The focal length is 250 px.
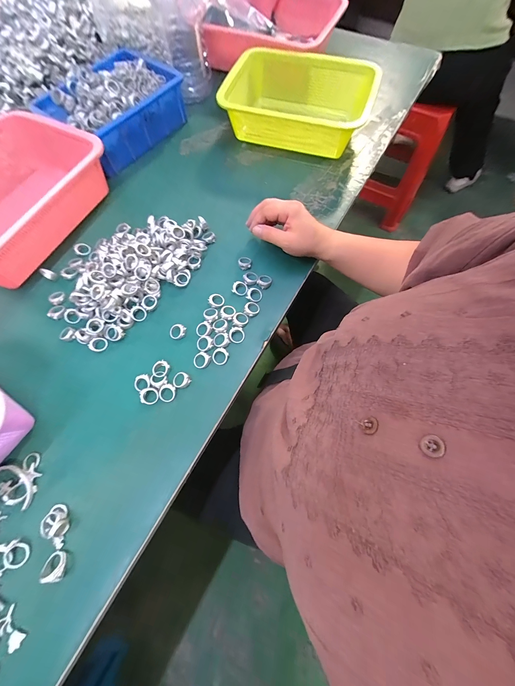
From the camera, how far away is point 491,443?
129mm

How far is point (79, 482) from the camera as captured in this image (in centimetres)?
30.3

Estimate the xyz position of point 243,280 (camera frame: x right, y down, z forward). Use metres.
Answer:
(-0.022, -0.098, 0.387)

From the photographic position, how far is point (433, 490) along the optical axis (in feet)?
0.445

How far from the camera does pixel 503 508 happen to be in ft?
0.386

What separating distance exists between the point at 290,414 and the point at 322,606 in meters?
0.134

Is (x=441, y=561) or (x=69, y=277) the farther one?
(x=69, y=277)

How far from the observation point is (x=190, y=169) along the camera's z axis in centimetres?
48.1

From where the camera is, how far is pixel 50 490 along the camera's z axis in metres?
0.298

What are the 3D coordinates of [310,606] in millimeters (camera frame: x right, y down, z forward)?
(34, 169, 158)

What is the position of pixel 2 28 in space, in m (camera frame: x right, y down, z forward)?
(-0.539, -0.665, 0.523)

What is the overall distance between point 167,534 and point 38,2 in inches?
59.52

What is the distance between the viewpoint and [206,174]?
475mm

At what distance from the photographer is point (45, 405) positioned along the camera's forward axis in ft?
1.094

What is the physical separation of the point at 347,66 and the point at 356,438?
0.658 metres

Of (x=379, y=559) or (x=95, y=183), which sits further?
(x=95, y=183)

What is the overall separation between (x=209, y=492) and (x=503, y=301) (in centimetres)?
46.7

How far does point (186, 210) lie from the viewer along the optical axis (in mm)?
447

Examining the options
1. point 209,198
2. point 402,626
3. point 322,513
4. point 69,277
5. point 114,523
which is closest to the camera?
point 402,626

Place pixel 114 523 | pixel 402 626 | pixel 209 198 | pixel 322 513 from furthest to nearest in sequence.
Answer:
pixel 209 198 → pixel 114 523 → pixel 322 513 → pixel 402 626

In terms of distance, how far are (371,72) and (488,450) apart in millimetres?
656

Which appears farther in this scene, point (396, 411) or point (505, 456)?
point (396, 411)

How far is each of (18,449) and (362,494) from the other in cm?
40.1
